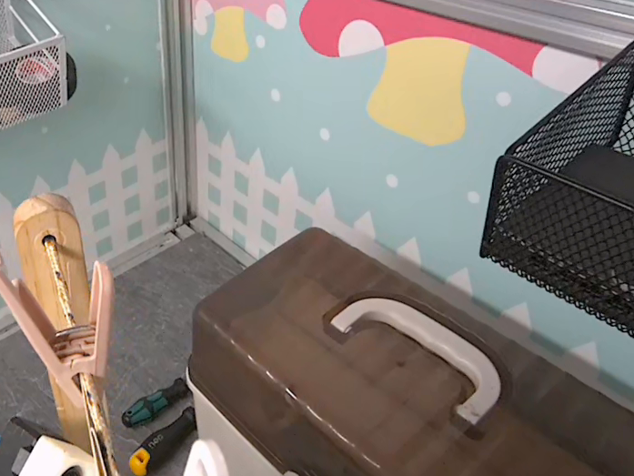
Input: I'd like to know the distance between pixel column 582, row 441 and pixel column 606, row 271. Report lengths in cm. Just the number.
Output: 13.8
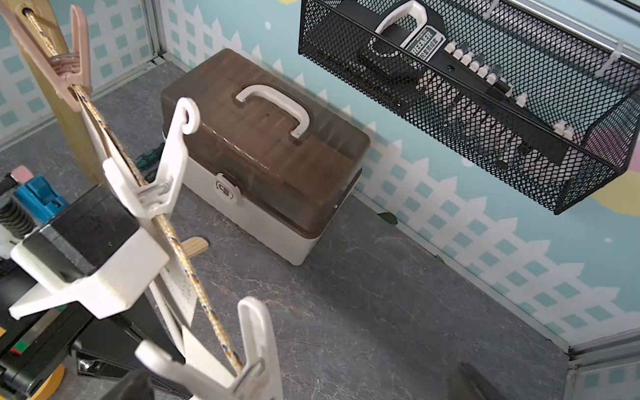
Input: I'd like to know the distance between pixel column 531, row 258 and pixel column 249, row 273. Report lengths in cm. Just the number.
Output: 52.5
